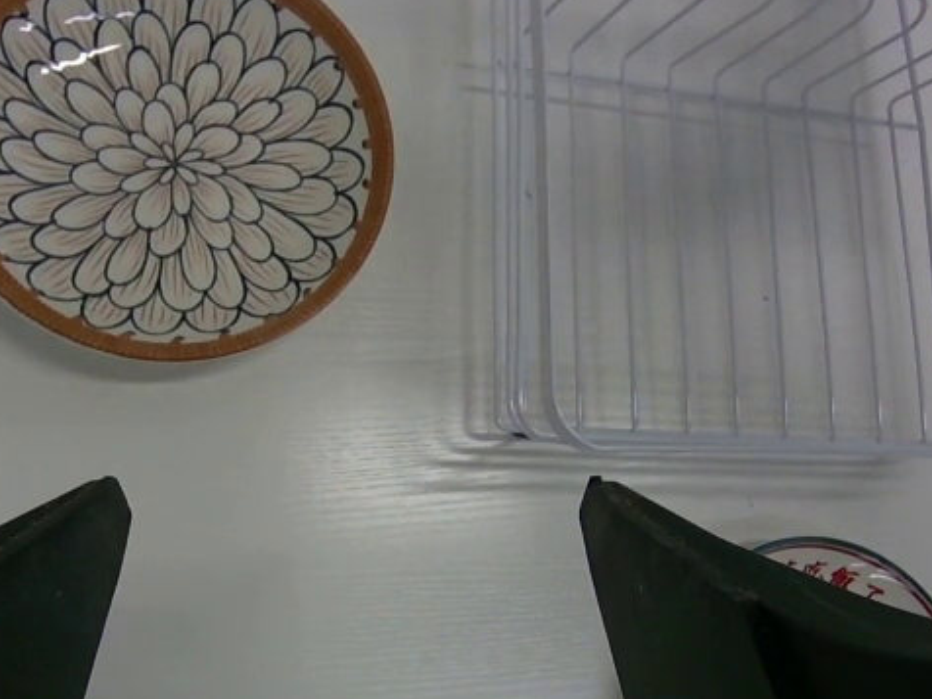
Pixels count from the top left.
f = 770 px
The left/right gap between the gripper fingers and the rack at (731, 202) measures 21.0cm right.
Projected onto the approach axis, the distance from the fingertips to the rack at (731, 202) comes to 28.8cm.
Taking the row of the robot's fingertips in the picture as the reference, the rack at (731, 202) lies above it.
